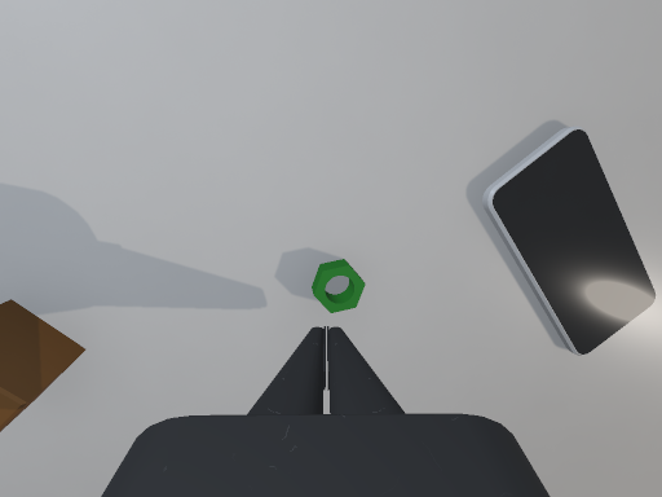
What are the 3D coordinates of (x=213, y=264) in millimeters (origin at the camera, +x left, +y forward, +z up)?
(65, 170, -9)

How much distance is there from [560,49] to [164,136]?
21.8cm

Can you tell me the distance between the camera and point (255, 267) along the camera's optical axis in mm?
174

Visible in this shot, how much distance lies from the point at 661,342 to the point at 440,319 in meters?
0.188

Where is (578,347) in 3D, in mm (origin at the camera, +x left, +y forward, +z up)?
(-172, 215, -69)

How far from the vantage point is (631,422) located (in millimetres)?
254

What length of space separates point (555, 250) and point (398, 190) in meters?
0.108

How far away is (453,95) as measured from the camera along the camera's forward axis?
0.168m

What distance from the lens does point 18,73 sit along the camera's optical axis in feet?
0.449

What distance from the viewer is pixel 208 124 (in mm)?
153

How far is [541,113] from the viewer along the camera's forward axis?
0.586 ft

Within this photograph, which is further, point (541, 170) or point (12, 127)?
point (541, 170)

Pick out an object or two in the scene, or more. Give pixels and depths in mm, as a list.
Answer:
- nut (341, 298): 179 mm
- phone (570, 240): 193 mm

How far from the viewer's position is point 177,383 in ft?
0.603

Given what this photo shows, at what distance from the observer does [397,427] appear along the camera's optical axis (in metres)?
0.085

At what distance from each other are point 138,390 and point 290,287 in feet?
0.352

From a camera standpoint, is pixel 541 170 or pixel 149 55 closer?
pixel 149 55

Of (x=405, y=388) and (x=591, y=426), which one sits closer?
(x=405, y=388)
